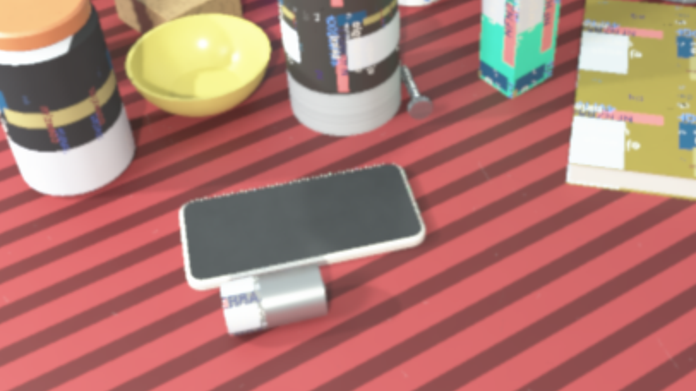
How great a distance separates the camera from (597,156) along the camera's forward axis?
660 mm

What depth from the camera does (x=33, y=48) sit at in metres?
0.597

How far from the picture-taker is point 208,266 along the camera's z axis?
627mm

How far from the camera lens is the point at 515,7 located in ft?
2.236

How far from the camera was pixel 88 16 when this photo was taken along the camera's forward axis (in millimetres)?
620

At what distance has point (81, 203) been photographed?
686 mm

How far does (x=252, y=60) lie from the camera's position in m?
0.767
